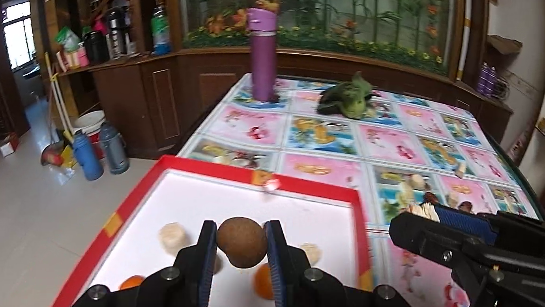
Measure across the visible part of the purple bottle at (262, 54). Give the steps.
Real size ≈ 5.7 cm
Opposite edges: (250, 55), (276, 54)
Size in the image = √((276 − 250)² + (55 − 54)²) = 26 px
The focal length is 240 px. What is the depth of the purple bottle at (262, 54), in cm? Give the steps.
Depth = focal length × real size / size in the image = 240 × 5.7 / 26 = 52.6 cm
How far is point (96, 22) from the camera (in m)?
1.350
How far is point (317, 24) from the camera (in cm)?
115.2
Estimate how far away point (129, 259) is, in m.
0.217
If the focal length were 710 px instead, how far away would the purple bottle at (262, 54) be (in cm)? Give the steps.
Depth = focal length × real size / size in the image = 710 × 5.7 / 26 = 155.7 cm
